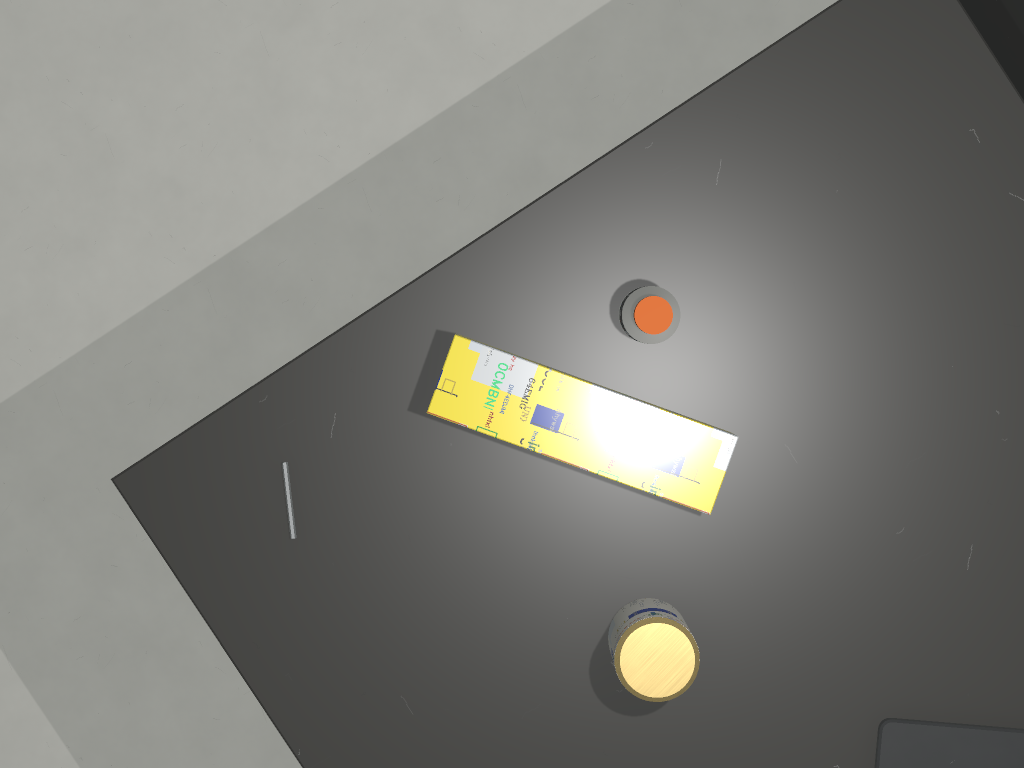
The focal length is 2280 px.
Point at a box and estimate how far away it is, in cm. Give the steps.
Location: (582, 424)
Opposite edges: (441, 372), (724, 475)
Apparent size = √((724 − 441)² + (475 − 372)²) = 301 px
Real size ≈ 23.9 cm
Depth = focal length × real size ÷ apparent size = 2280 × 23.9 ÷ 301 = 181.0 cm
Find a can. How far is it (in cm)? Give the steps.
Location: (653, 650)
Opposite edges: (614, 662), (692, 636)
Apparent size = √((692 − 614)² + (662 − 636)²) = 82 px
Real size ≈ 6.3 cm
Depth = focal length × real size ÷ apparent size = 2280 × 6.3 ÷ 82 = 175.2 cm
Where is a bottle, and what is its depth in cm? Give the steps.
Location: (649, 314)
Opposite edges: (619, 315), (679, 315)
Apparent size = 679 − 619 = 60 px
Real size ≈ 4.7 cm
Depth = focal length × real size ÷ apparent size = 2280 × 4.7 ÷ 60 = 178.6 cm
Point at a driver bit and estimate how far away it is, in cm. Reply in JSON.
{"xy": [289, 500], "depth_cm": 187.0}
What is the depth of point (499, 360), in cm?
180.5
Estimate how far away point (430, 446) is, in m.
1.873
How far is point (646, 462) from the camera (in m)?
1.808
